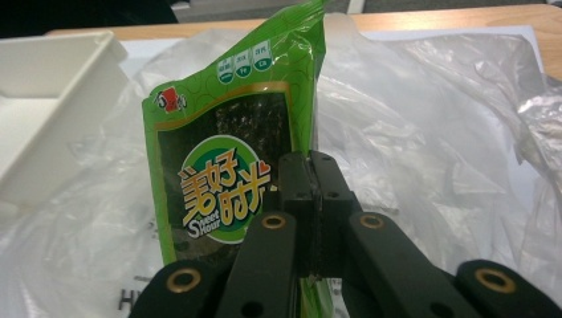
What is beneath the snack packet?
The snack packet is on a crinkled, see-through plastic bag.
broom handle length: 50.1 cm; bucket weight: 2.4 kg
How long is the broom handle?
50.1 cm
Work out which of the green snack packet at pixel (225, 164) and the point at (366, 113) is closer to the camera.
the green snack packet at pixel (225, 164)
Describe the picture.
A black gripper is at a green snack packet on clear crumpled plastic, with a white tray to the left and a wooden surface behind.
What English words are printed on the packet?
The packet has the words "Sweet Hour" printed on it.
